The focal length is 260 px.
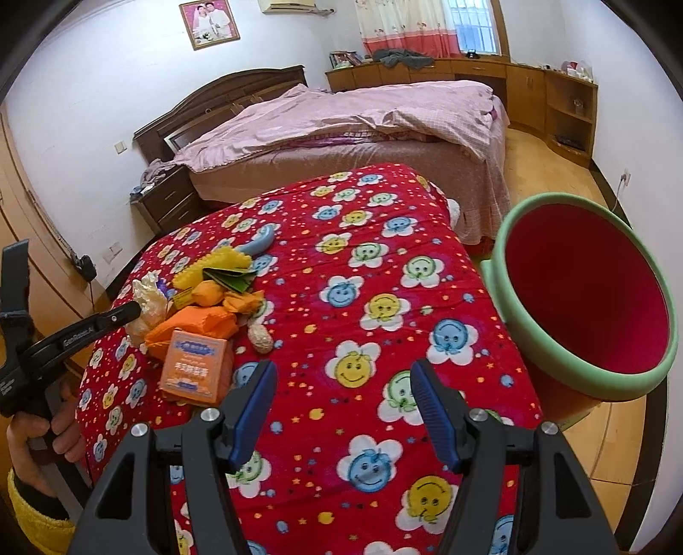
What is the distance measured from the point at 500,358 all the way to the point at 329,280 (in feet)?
0.54

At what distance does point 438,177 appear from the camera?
742 millimetres

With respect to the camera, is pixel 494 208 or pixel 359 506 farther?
pixel 494 208

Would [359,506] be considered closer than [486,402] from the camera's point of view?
Yes

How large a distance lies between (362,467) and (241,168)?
4.732 feet

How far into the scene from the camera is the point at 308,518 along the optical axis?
118 millimetres

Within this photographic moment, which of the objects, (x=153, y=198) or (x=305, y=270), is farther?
(x=153, y=198)

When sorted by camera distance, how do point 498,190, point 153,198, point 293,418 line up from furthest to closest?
point 153,198 > point 498,190 > point 293,418

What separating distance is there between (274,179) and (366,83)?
2602 mm

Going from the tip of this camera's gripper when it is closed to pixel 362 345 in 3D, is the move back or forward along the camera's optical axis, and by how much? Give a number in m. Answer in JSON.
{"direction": "forward", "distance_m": 0.065}

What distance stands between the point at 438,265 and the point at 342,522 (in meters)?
0.21

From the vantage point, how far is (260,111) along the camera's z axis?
5.888ft

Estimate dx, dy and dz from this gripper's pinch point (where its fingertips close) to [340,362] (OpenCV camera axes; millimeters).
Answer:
(-2, 12, 60)

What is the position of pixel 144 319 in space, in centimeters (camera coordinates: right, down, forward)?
(-19.9, 2.3, 20.9)

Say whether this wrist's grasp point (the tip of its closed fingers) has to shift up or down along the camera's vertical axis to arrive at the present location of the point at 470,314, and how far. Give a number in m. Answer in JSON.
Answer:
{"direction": "up", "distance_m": 0.023}

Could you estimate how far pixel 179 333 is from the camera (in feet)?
0.54

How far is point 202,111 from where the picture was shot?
1.63 meters

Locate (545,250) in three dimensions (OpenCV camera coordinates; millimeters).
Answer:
(271, -61, 269)

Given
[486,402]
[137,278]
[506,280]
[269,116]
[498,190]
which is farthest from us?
[269,116]

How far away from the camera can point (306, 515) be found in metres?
0.12

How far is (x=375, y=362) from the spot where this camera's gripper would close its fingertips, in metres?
0.06

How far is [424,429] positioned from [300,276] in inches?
7.27

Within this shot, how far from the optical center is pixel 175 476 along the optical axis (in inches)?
5.72

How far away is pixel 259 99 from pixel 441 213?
2690mm

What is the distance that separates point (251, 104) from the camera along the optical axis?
192.1 cm

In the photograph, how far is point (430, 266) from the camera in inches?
8.85

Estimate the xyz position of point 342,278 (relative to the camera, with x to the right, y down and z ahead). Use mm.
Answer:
(0, -17, 245)
